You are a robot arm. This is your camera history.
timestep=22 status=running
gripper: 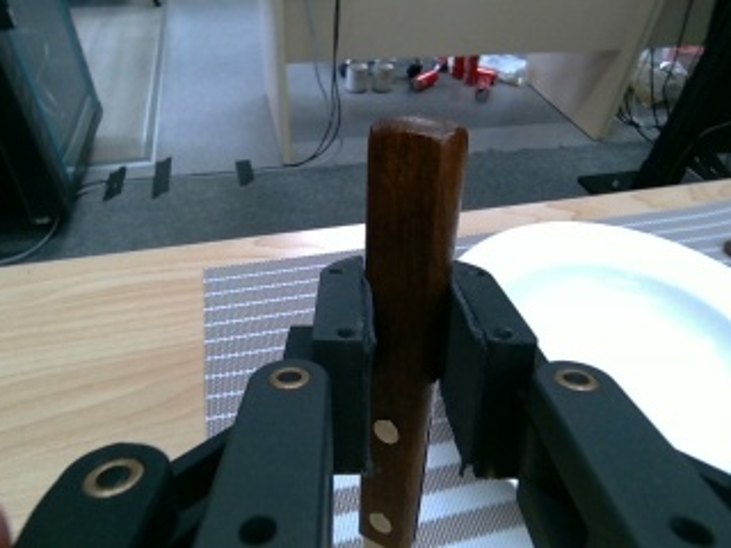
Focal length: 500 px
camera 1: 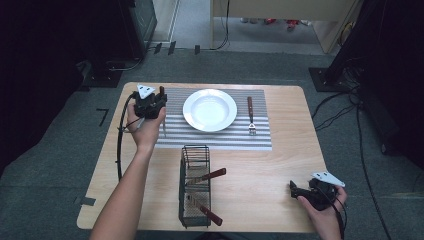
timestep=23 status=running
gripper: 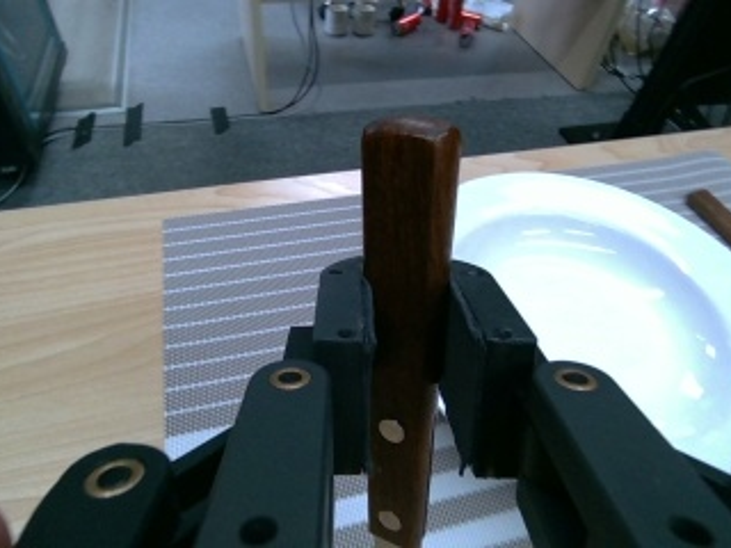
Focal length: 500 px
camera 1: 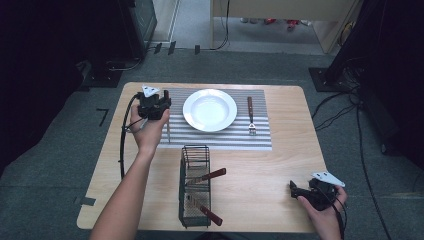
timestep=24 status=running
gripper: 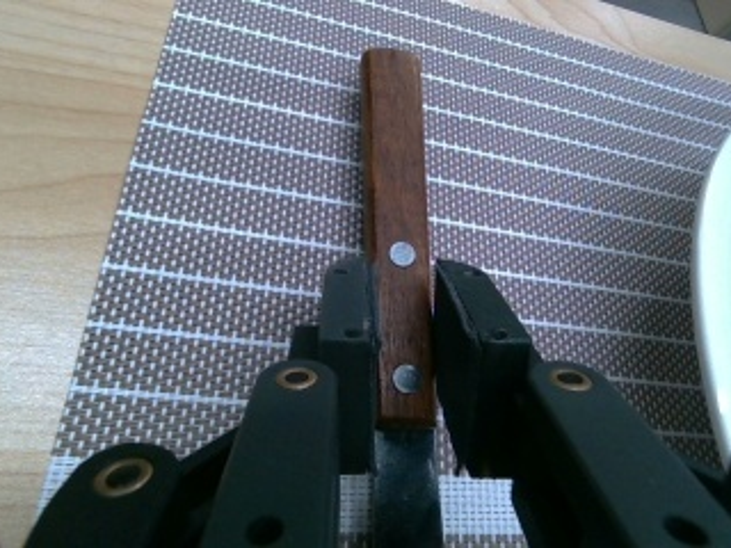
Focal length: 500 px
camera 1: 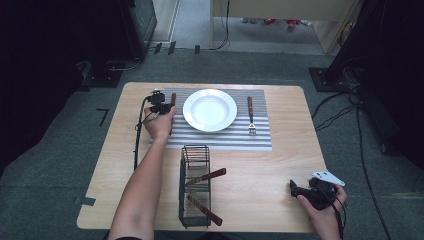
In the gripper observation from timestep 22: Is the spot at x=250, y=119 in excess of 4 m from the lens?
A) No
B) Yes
A
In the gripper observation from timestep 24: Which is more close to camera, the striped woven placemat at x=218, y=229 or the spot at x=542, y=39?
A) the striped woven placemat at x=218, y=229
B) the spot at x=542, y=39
A
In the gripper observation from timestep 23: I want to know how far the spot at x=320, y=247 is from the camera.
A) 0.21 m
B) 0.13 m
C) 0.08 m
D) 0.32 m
D
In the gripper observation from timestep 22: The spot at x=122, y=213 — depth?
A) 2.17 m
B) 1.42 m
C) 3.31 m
B
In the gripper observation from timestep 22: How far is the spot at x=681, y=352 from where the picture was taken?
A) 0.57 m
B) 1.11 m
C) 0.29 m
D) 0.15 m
C
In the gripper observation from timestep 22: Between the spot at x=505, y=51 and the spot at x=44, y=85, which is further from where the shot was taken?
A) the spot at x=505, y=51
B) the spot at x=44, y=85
A
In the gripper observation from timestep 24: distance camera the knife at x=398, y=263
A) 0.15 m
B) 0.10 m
B
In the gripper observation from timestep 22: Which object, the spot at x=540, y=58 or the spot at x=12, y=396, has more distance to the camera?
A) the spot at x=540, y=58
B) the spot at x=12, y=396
A
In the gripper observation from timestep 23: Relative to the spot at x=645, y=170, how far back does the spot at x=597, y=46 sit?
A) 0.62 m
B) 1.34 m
B
